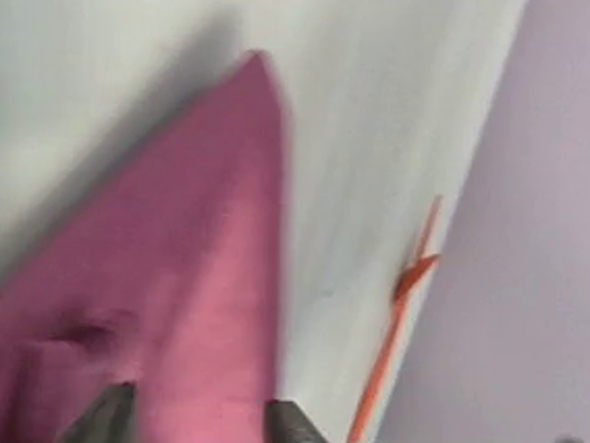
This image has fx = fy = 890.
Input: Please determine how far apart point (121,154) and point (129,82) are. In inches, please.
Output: 0.6 inches.
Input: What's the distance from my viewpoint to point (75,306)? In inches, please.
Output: 6.6 inches.
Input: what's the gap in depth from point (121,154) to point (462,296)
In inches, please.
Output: 25.0 inches.
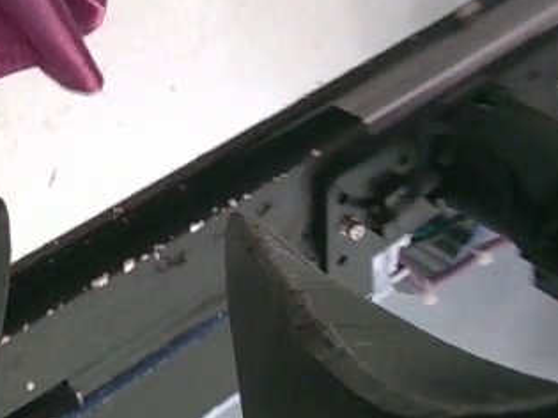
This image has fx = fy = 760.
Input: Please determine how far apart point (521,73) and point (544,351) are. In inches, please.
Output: 13.7 inches.
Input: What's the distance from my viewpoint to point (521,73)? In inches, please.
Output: 16.7 inches.
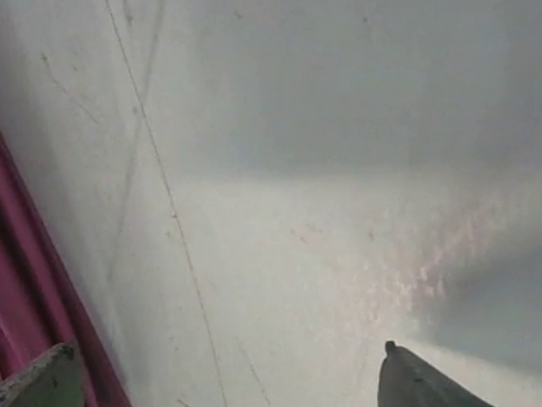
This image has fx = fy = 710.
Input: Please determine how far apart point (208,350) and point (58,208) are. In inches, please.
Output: 2.6 inches.
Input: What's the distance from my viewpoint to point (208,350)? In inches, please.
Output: 8.0 inches.
